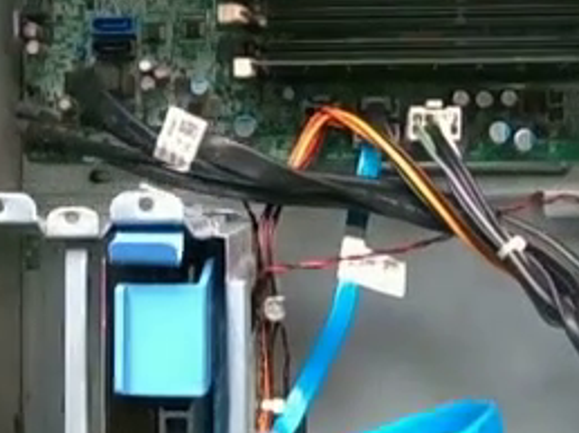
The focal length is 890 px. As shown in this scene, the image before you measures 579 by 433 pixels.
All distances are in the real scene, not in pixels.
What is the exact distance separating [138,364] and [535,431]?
0.700 feet

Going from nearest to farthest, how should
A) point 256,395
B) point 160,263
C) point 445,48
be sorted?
point 160,263
point 256,395
point 445,48

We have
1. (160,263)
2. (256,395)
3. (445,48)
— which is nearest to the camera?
(160,263)

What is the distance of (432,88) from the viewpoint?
33.8cm

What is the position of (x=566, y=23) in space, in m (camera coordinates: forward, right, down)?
(0.336, 0.104, -0.073)

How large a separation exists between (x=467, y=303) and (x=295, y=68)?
0.397 ft

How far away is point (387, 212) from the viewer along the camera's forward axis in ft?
0.97

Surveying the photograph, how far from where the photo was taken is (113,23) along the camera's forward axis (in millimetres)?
342

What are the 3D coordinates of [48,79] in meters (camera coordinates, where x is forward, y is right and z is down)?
(0.349, -0.096, -0.055)

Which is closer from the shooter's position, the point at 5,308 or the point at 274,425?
the point at 274,425

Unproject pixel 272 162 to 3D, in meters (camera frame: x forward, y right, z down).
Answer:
(0.280, -0.005, -0.017)

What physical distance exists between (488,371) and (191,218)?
0.19m

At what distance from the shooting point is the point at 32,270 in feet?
1.21

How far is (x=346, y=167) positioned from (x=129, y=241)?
5.34 inches

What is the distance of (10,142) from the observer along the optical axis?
33.8 cm

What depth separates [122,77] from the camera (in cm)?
33.8

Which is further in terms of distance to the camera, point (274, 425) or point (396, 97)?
point (396, 97)

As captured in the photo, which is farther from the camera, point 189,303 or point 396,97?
point 396,97

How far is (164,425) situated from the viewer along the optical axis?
21.7 cm

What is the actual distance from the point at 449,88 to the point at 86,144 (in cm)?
13.8

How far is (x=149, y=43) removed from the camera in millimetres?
348

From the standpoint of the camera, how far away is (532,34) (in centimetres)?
33.7
